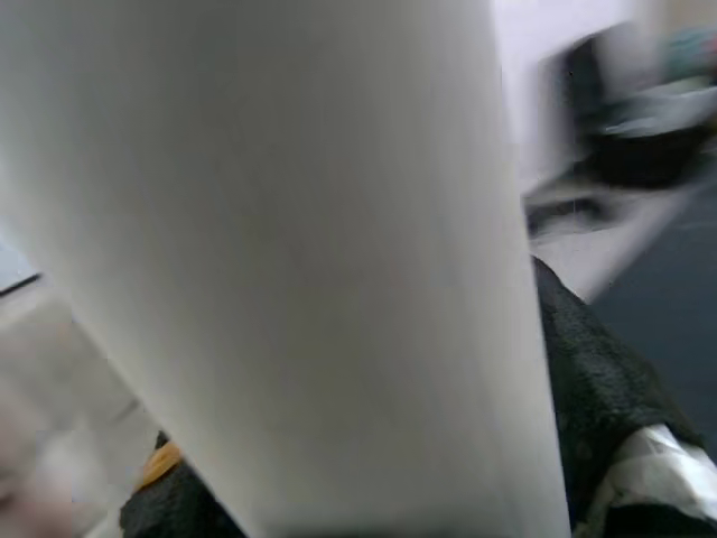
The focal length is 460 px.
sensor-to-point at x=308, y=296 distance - 1.8 in
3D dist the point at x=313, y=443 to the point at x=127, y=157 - 1.8 in
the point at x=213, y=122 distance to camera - 2.5 in
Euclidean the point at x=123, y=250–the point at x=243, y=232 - 0.7 in
